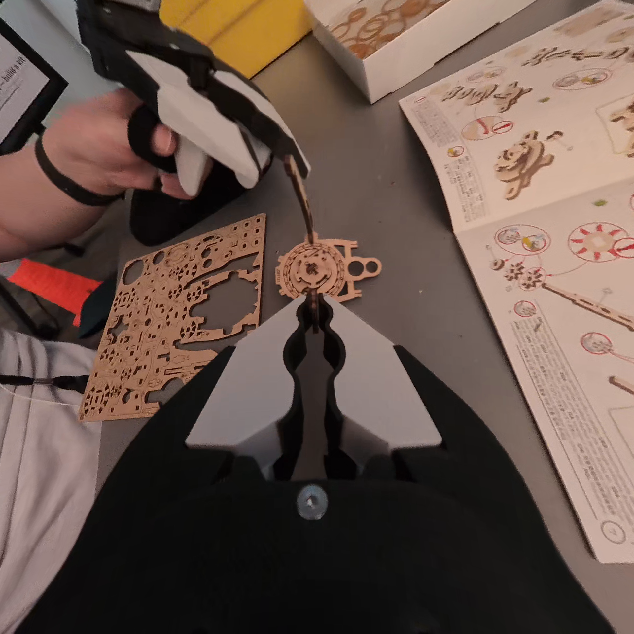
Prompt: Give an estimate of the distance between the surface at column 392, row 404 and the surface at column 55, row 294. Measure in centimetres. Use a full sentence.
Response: Going straight from the surface at column 392, row 404 to the surface at column 55, row 294 covers 202.6 centimeters.

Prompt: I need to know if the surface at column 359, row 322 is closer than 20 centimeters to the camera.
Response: yes

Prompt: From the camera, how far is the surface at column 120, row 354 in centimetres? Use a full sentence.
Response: The z-distance from the camera to the surface at column 120, row 354 is 23.8 centimeters.

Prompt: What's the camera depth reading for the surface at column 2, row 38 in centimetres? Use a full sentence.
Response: The surface at column 2, row 38 lies at roughly 51.9 centimeters from the camera.

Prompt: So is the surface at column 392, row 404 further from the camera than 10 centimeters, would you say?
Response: no

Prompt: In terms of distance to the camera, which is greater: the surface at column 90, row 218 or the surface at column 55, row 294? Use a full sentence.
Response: Comparing how far the surface at column 90, row 218 and the surface at column 55, row 294 are from the camera, the farther is the surface at column 55, row 294.

